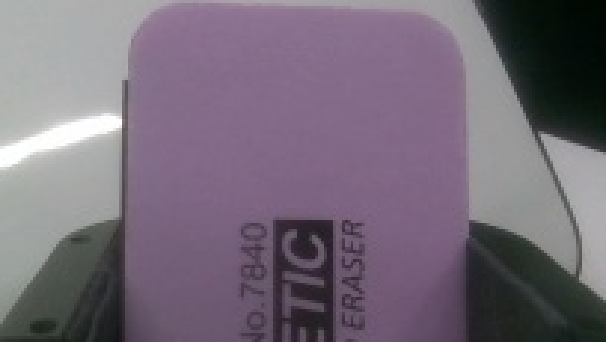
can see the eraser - Yes.
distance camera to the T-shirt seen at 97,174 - Not found.
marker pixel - Not found.
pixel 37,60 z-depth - 20.3 cm.
